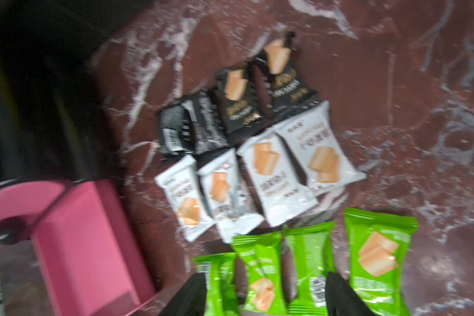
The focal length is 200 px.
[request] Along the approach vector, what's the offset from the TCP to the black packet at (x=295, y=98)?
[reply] approx. 0.130 metres
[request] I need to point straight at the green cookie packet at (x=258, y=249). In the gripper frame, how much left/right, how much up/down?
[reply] left: 0.007 metres, then down: 0.065 metres
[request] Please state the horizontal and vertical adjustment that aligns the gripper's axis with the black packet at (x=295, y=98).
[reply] right: 0.027 metres, then up: 0.063 metres
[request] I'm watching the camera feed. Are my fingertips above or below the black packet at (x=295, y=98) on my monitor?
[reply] below
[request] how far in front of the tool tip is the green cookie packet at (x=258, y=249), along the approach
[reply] approx. 0.080 metres
